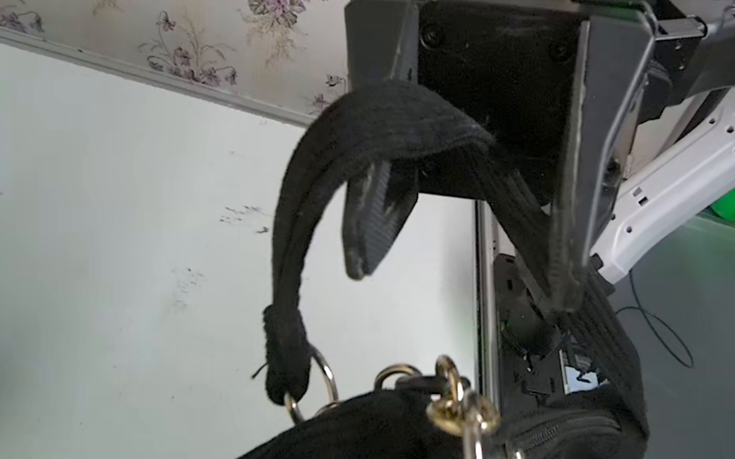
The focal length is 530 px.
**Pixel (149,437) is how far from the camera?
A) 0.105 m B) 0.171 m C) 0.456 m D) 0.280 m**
C)

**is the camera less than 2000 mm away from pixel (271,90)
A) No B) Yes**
B)

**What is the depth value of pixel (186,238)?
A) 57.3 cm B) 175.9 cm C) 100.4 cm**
A)

